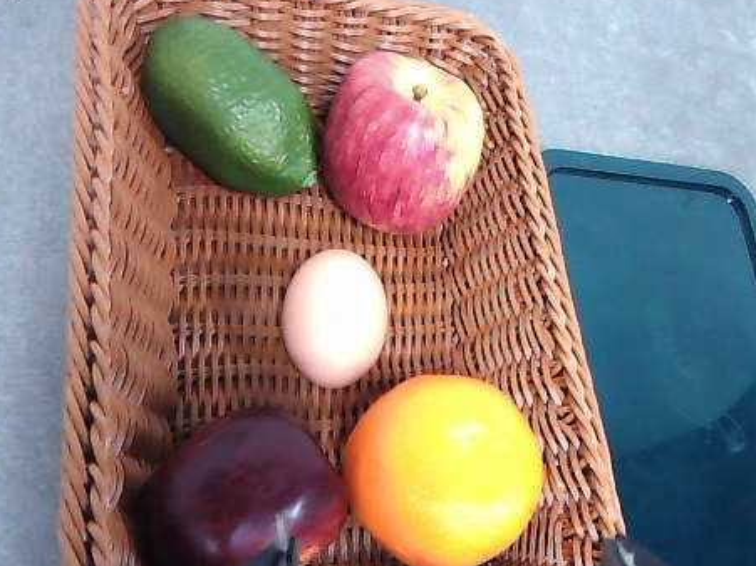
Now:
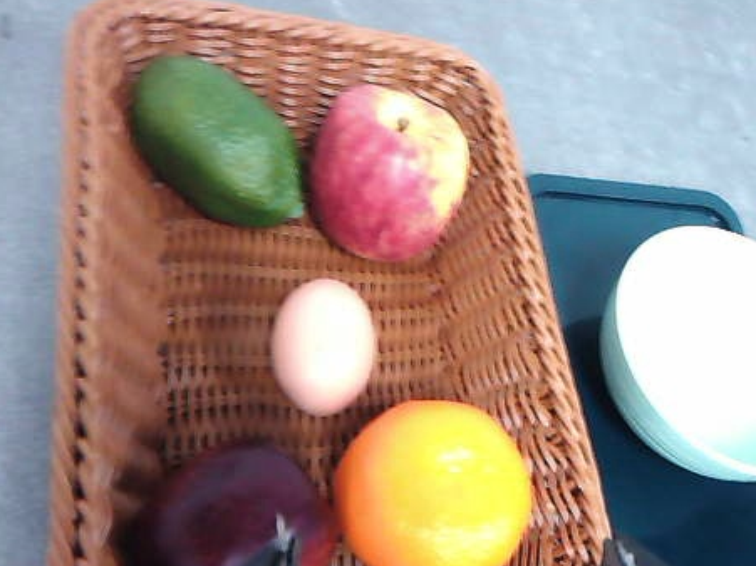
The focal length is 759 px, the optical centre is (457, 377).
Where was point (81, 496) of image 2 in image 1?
[92, 460]
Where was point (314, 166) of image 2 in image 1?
[328, 134]
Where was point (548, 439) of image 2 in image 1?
[560, 417]
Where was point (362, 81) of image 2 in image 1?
[378, 48]
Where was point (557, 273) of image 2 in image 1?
[571, 251]
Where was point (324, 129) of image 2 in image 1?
[339, 97]
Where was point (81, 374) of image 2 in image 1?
[93, 337]
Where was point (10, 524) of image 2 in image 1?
[19, 488]
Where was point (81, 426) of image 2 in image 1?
[93, 389]
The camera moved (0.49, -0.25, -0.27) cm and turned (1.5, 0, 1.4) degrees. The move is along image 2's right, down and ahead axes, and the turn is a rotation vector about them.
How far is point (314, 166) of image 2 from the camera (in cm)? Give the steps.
Match in image 1: (328, 134)
Lens distortion: small
With the camera's turn undone = (328, 134) rotated by (-1.5, 0, -1.4) degrees = (323, 159)
Parallax in x = 323 − 314 = 9 px, too small to triangulate
Estimated depth ≈ 34.1 cm
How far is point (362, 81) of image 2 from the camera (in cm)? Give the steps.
Match in image 1: (378, 48)
Lens distortion: small
With the camera's turn undone = (378, 48) rotated by (-1.5, 0, -1.4) degrees = (371, 73)
Parallax in x = 371 − 362 = 9 px, too small to triangulate
Estimated depth ≈ 38.2 cm
